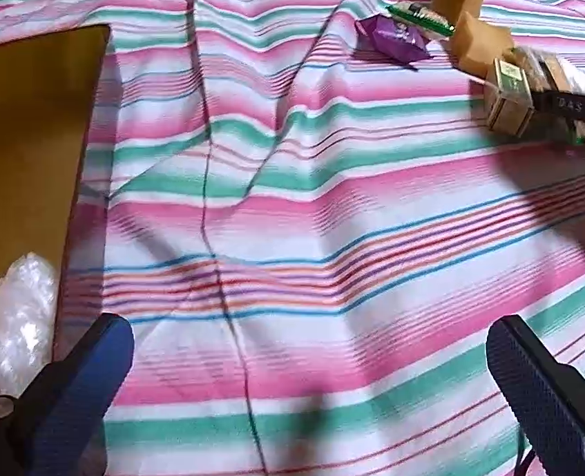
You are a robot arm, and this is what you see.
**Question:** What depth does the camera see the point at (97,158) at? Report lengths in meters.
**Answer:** roughly 0.200 m

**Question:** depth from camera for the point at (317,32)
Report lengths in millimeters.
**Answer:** roughly 346 mm

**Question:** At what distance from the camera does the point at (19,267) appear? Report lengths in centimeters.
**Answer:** roughly 15.5 cm

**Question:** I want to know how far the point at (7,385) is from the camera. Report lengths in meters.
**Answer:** roughly 0.130 m

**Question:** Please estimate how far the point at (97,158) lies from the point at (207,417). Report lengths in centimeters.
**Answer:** roughly 13.7 cm

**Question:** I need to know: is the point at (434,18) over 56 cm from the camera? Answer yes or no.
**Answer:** no

